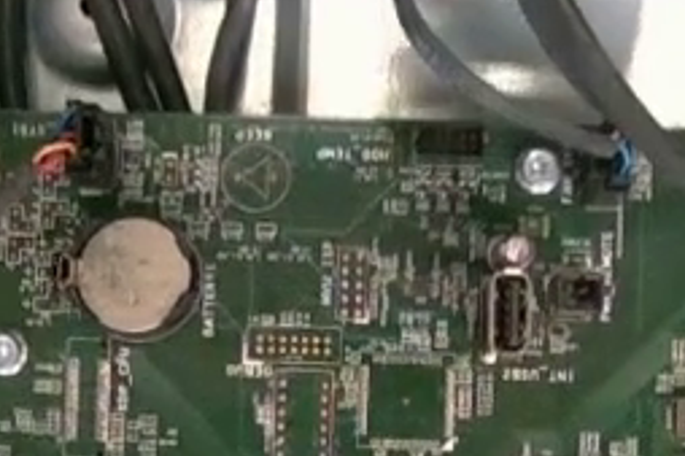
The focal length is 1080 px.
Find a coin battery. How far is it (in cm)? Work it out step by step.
Location: (130, 276)
Opposite edges: (93, 233), (175, 315)
Span in pixels = sqrt((175 - 93)^2 + (315 - 233)^2) = 116 px
Physical span: about 2.0 cm
Depth = focal length * physical span / span in pixels = 1080 * 2.0 / 116 = 18.6 cm
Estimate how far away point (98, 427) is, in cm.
19.1
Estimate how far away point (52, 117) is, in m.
0.193
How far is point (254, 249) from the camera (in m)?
0.192
